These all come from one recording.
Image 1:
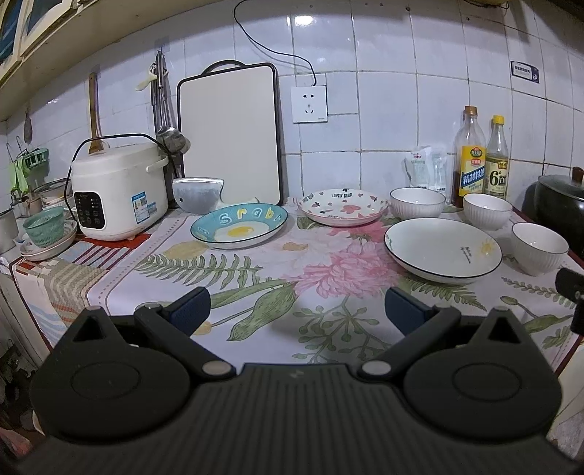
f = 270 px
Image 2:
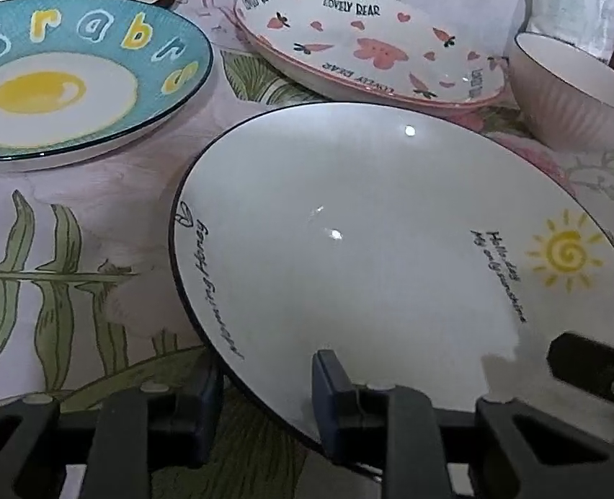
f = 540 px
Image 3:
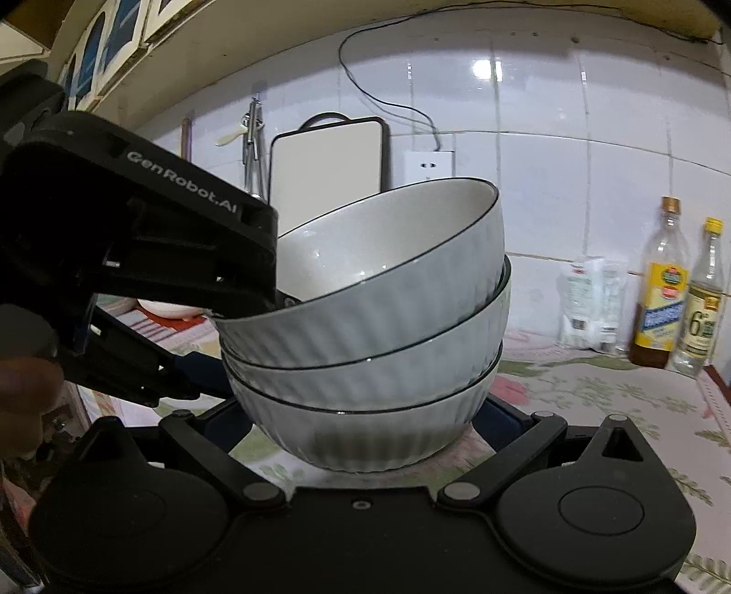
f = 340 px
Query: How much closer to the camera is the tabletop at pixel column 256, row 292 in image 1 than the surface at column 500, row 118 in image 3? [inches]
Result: 3.1 in
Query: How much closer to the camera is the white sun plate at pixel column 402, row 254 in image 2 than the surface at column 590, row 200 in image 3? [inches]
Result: 7.1 in
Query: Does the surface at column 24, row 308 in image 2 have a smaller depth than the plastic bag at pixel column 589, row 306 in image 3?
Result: yep
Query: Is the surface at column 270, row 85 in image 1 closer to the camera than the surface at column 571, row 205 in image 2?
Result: nope
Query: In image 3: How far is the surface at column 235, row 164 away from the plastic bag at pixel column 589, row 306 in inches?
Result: 31.9 in
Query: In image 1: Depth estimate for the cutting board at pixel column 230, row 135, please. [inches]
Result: 25.2 in
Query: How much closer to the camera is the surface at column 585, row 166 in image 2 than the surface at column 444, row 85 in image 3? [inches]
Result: 4.1 in
